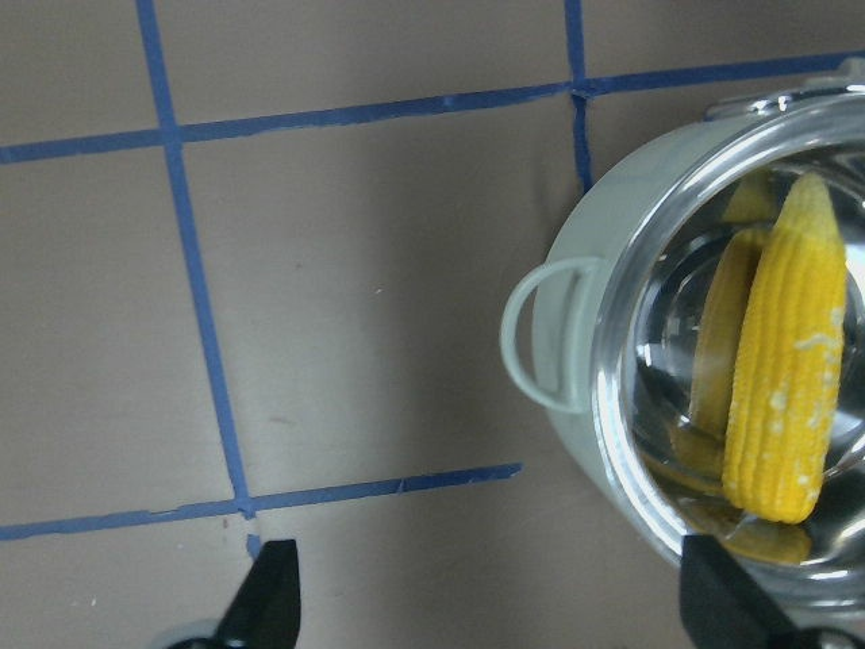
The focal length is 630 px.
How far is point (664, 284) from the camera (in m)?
0.366
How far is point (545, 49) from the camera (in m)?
0.368
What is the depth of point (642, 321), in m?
0.368
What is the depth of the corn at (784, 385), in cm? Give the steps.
True span ≈ 18.8 cm
Edge pixels: (767, 520), (813, 175)
Span in the image = √((813 - 767)² + (520 - 175)²) = 348 px
Depth = focal length × true span / span in the image = 630 × 18.8 / 348 = 34.0 cm
